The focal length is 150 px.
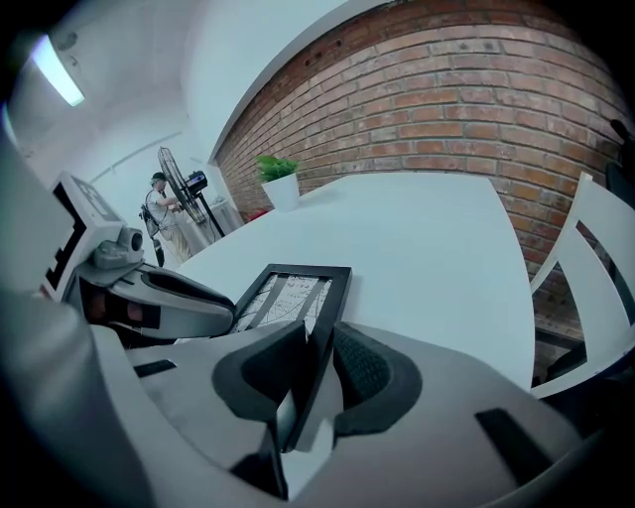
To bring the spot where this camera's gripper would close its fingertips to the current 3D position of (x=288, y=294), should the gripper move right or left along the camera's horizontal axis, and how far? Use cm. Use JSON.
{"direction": "left", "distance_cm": 2.3}

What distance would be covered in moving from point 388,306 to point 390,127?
652 mm

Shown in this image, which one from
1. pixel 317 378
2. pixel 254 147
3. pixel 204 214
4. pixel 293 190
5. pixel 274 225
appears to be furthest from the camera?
pixel 204 214

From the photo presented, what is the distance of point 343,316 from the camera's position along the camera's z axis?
12.6 centimetres

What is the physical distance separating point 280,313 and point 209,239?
2.347m

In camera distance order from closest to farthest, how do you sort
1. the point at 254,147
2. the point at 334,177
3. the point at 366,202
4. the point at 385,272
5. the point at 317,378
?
the point at 317,378 → the point at 385,272 → the point at 366,202 → the point at 334,177 → the point at 254,147

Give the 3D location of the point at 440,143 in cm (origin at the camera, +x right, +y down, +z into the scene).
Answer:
(41.6, -37.2, 36.8)

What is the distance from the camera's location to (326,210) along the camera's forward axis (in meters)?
0.352

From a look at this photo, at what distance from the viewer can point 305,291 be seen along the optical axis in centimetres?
14.1

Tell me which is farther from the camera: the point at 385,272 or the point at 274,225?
the point at 274,225

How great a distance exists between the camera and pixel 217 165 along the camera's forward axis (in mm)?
2043

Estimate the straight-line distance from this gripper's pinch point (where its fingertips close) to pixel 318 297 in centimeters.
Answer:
3.0

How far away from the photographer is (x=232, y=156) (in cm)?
148.3

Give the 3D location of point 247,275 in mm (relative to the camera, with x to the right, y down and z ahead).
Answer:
(-112, 37, 222)

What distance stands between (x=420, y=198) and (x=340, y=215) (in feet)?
0.582

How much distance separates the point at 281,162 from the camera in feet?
1.188

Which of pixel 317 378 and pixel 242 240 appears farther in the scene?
pixel 242 240

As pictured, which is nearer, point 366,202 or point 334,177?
point 366,202

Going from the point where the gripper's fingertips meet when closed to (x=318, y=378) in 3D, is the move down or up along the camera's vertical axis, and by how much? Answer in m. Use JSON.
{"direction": "down", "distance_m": 0.044}

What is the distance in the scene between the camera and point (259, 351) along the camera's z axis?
0.063m

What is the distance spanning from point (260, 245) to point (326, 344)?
243 millimetres

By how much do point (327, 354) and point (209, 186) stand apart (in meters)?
3.015

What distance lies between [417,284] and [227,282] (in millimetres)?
258

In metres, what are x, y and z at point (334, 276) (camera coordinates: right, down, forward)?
(0.015, 0.024, 0.143)

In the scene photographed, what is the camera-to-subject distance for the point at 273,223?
384 mm

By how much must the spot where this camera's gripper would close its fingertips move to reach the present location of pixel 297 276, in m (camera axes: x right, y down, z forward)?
(-0.016, -0.027, 0.048)

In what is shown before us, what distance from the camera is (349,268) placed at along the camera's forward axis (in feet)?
0.485
